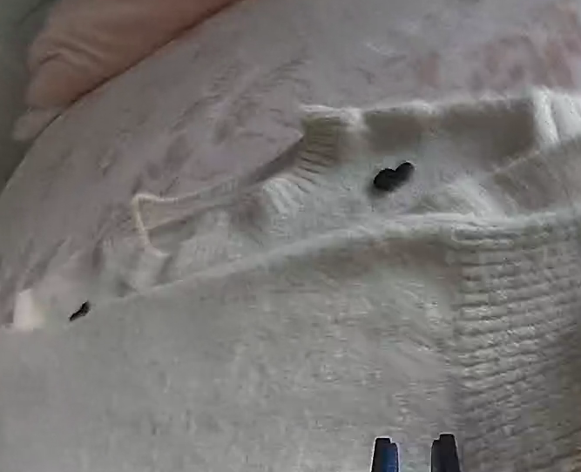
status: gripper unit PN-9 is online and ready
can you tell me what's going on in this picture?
a pale garment with a couple of small dark marks or pieces on it is lying on a bed, with two dark gripper tips poking in at the bottom edge.

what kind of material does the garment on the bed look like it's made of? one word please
knit

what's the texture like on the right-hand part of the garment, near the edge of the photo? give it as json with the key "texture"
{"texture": "ribbed"}

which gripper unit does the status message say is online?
the unit that's online is PN-9.

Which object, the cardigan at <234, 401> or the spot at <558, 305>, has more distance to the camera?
cardigan

